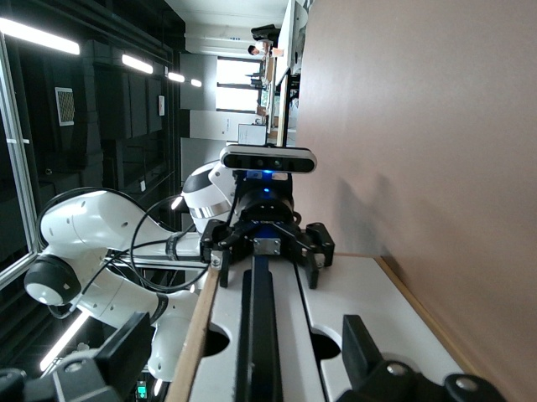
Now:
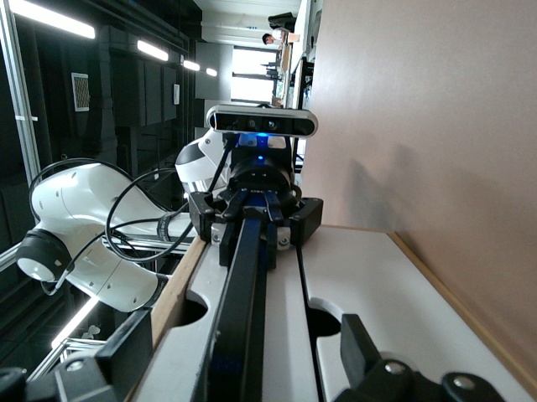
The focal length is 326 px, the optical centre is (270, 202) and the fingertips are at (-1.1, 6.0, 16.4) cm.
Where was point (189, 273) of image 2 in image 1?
[209, 307]
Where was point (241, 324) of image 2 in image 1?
[267, 356]
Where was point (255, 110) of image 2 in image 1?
[262, 151]
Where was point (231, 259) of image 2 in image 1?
[248, 292]
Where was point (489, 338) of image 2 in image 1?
[460, 355]
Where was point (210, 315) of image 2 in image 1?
[233, 344]
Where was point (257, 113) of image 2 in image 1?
[264, 154]
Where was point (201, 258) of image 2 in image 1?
[216, 291]
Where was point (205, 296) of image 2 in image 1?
[226, 327]
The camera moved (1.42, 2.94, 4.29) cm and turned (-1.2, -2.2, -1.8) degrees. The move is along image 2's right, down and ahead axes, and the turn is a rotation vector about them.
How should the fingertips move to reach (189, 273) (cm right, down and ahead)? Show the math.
Match in image 1: (209, 307)
Lens distortion: small
Without the rotation = (209, 307) rotated by (1.2, 2.2, 1.8) degrees = (219, 297)
Shift in x = 219 - 189 = 30 px
Pixels from centre = 219 - 270 = -51 px
Depth = (focal length * move right - pixels from centre * move ahead) / shift = (326 * 1.42 - (-51) * 4.29) / 30 = (462.92 - (-218.79)) / 30 = 681.71 / 30 = 22.7 cm
Right of the camera = (x - centre x) * depth / focal length = (189 - 270) * 22.7 / 326 = -5.6 cm
Down from the camera = (y - centre y) * depth / focal length = (273 - 202) * 22.7 / 326 = 4.9 cm
Offset = (right, down, depth) - fingertips = (-5.6, 4.9, 22.7) - (-1.1, 6.0, 16.4) = (-4.5, -1.1, 6.3) cm
Between the fingers? no
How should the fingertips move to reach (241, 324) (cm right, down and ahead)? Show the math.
Match in image 1: (267, 356)
Lens distortion: small
Without the rotation = (267, 356) rotated by (1.2, 2.2, 1.8) degrees = (275, 348)
Shift in x = 275 - 241 = 34 px
Pixels from centre = 275 - 270 = 5 px
Depth = (focal length * move right - pixels from centre * move ahead) / shift = (326 * 1.42 - 5 * 4.29) / 34 = (462.92 - 21.45) / 34 = 441.47 / 34 = 13.0 cm
Right of the camera = (x - centre x) * depth / focal length = (241 - 270) * 13.0 / 326 = -1.2 cm
Down from the camera = (y - centre y) * depth / focal length = (324 - 202) * 13.0 / 326 = 4.9 cm
Offset = (right, down, depth) - fingertips = (-1.2, 4.9, 13.0) - (-1.1, 6.0, 16.4) = (-0.1, -1.1, -3.4) cm
Between the fingers? maybe
